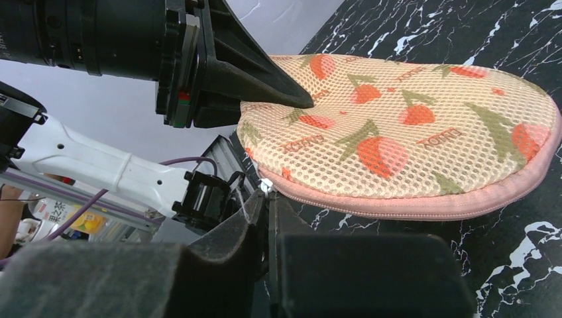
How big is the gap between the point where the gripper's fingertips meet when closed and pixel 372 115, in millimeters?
76

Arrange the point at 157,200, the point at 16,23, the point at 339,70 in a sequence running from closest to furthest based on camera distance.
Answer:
1. the point at 16,23
2. the point at 339,70
3. the point at 157,200

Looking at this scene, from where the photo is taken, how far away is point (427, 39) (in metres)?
0.449

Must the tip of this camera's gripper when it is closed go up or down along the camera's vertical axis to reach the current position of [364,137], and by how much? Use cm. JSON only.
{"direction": "up", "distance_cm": 3.0}

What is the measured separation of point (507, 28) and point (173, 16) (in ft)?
1.395

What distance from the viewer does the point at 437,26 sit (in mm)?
449

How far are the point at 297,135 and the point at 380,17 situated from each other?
0.521 metres

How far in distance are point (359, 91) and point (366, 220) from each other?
0.738 feet

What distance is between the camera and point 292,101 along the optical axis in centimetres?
19.0

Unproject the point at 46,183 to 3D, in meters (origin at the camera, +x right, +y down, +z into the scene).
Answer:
(-0.459, 0.041, 0.555)

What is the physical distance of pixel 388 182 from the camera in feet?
0.400

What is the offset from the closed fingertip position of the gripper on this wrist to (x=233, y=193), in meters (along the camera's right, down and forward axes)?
(-0.070, 0.034, 0.319)

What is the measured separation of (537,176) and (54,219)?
42.38 inches

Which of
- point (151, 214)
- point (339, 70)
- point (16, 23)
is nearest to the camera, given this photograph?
point (16, 23)

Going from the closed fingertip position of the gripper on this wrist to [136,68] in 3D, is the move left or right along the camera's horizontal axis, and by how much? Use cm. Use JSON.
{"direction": "left", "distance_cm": 7.9}

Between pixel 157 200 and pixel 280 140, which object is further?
pixel 157 200

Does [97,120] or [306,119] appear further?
[97,120]

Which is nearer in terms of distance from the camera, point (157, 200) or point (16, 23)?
point (16, 23)

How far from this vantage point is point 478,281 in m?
0.267

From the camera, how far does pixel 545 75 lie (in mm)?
314

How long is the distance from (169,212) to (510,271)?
15.38 inches

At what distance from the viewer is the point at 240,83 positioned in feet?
0.555

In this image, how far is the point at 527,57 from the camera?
33.6cm

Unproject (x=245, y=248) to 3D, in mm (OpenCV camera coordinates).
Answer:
(-10, 23, 77)

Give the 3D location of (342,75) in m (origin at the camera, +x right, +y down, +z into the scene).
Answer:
(0.045, -0.064, 0.214)

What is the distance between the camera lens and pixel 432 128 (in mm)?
141

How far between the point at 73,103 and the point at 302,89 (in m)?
0.570
